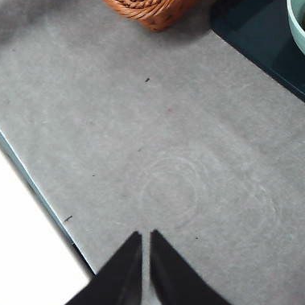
Could you estimate how far the surface at (116, 203) is from the camera? Answer in inches. A rough figure will do.
13 inches
What's the depth of the surface at (289, 69) in this frame? Answer in inches. A rough figure will do.
13 inches
Distance of the surface at (303, 80) from the lens? Answer in inches. A rough figure will do.
13 inches
Kindly provide the distance between the surface at (303, 265) and the surface at (289, 69). Answer in inches. A rough figure will do.
7 inches
Give the depth of the surface at (171, 216) relative to the camera. Answer in inches. A rough figure will do.
12 inches
What's the depth to the surface at (218, 249)? Answer in inches. A rough figure will do.
12 inches
Which sits further from the lens, the surface at (34, 246) or the surface at (303, 265)?
the surface at (34, 246)
What distance separates the surface at (34, 246) from the surface at (171, 216)? Answer in inches. A rough figure will do.
5 inches
